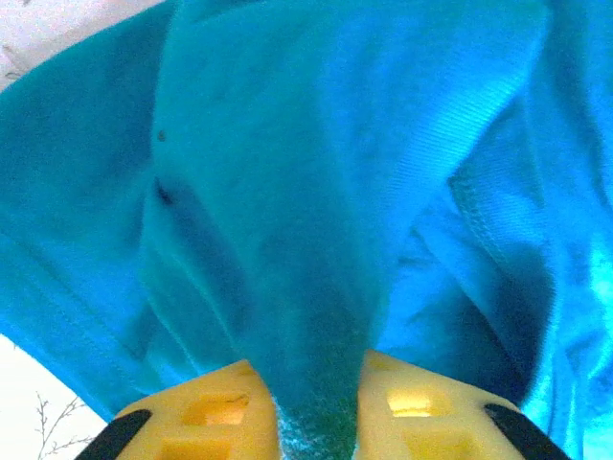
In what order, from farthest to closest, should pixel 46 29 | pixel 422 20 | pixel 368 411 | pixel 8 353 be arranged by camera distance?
1. pixel 8 353
2. pixel 46 29
3. pixel 422 20
4. pixel 368 411

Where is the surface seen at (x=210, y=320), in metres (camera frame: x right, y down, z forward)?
(-0.030, 0.027, 0.112)

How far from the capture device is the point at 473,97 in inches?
3.38

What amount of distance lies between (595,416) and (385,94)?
0.444 feet

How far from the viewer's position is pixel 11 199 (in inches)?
4.62

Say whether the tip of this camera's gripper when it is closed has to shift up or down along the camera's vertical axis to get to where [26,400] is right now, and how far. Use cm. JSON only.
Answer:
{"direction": "down", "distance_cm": 3.8}

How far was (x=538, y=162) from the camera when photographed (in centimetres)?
9.6

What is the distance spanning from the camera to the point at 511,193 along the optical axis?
0.313 ft

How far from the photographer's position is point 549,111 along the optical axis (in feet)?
0.322

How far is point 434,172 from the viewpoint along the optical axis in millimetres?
91

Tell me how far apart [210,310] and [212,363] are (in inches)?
0.65

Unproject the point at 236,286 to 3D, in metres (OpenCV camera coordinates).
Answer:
(-0.018, 0.014, 0.093)

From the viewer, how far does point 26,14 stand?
0.360ft

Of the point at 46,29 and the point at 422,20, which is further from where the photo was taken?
the point at 46,29

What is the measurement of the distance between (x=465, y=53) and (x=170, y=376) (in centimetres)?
13.5

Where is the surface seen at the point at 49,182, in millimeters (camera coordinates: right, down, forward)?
(-83, -15, 117)

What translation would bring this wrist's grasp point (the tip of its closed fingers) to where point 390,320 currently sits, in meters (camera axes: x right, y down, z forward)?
(0.025, -0.004, 0.033)

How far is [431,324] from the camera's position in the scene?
0.418 feet

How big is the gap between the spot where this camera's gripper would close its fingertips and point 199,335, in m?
0.041

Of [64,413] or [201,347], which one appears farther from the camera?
[64,413]

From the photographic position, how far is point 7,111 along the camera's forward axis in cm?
10.8

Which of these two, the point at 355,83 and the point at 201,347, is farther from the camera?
the point at 201,347

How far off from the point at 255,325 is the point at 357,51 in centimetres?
6.8

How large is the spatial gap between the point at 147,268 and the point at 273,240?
0.188 ft

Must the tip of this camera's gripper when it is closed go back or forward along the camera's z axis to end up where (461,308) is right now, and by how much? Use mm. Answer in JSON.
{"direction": "forward", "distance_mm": 30}

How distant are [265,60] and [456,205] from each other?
0.064 meters

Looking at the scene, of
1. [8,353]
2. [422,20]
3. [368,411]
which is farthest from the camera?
[8,353]
